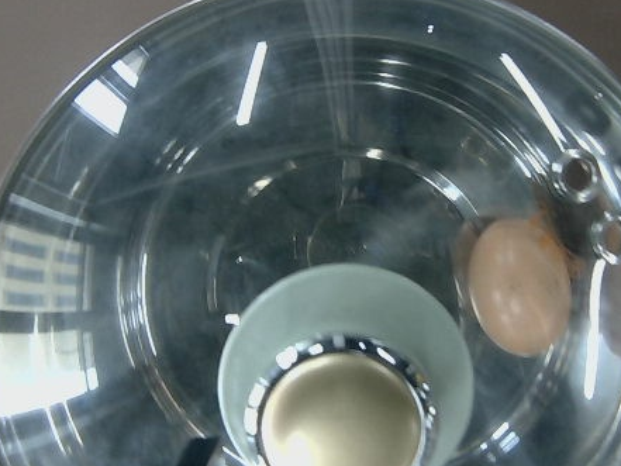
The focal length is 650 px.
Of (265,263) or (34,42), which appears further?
(34,42)

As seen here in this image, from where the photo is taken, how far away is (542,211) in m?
0.257

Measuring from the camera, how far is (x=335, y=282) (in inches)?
6.88

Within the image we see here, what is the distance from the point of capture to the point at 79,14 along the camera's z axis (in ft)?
1.093

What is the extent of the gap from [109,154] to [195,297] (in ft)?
0.289

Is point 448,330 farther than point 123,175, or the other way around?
point 123,175

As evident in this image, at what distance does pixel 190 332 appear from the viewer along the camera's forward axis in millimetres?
297

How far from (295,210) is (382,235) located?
4.2 cm

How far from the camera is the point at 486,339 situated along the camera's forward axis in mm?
287

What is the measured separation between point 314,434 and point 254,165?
0.496ft

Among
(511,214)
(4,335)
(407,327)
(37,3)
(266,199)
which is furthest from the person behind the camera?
(37,3)

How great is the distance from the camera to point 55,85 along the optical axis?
13.38 inches

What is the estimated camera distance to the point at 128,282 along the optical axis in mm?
269

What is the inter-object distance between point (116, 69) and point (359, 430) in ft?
0.445

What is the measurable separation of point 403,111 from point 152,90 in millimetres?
101

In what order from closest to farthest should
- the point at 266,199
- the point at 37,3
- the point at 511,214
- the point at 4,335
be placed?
the point at 4,335 → the point at 511,214 → the point at 266,199 → the point at 37,3

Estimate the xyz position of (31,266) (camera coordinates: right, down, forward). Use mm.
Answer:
(-92, 11, 226)

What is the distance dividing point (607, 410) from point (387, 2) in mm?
164

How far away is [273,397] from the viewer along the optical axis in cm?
15.8

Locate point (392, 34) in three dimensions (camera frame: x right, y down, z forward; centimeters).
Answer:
(2.7, -6.6, 21.3)

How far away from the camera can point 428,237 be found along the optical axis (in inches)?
11.71

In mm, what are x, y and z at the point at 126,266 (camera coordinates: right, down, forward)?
(-72, 13, 266)

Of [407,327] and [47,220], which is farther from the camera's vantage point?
[47,220]
